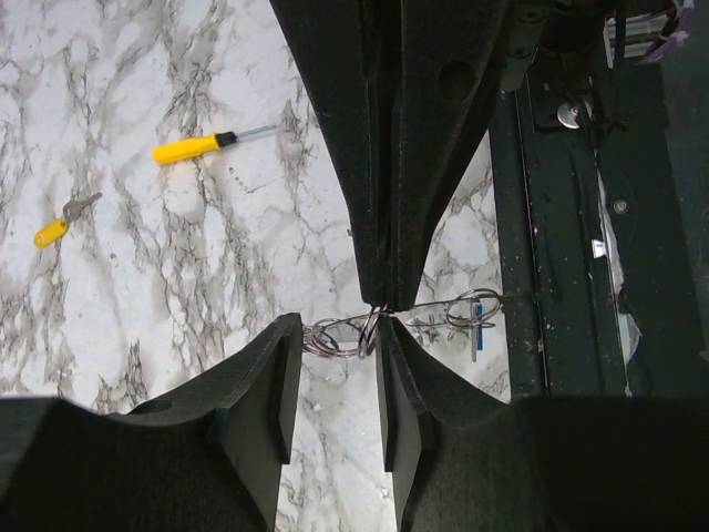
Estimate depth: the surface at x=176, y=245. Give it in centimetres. 47.1 cm.
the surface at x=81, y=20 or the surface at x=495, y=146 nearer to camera The surface at x=495, y=146.
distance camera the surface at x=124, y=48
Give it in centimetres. 53.9 cm.
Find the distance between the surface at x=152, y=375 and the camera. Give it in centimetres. 45.0 cm.
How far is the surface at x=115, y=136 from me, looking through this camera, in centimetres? 51.6 cm.
